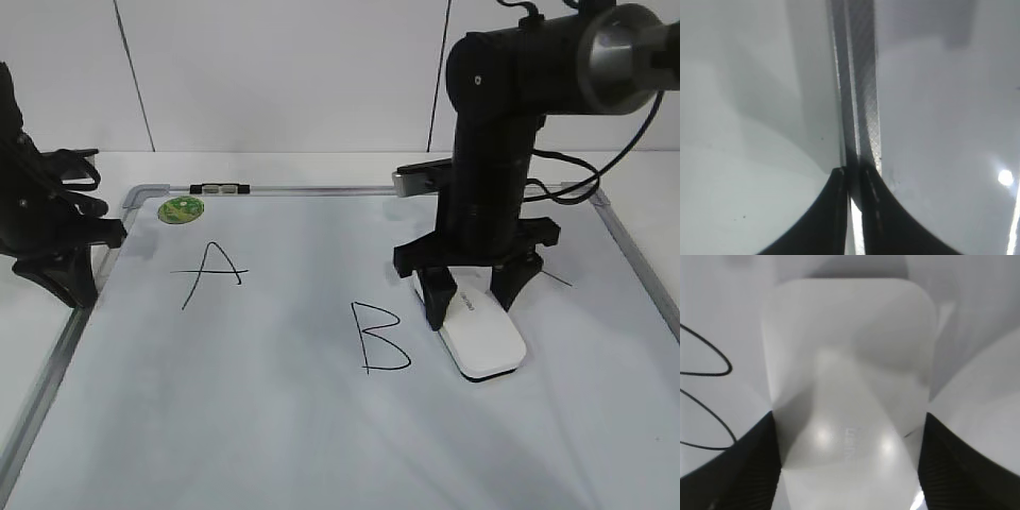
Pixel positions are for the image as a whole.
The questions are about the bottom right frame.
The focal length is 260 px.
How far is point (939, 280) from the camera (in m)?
0.102
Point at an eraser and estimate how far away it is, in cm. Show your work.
Location: (850, 361)
Opposite edges: (771, 394), (928, 394)
Apparent size = 928 - 771 = 157 px
Actual size: about 6.3 cm
Depth = focal length * actual size / apparent size = 260 * 6.3 / 157 = 10.4 cm
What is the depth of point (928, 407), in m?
0.133
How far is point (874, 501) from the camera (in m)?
0.118
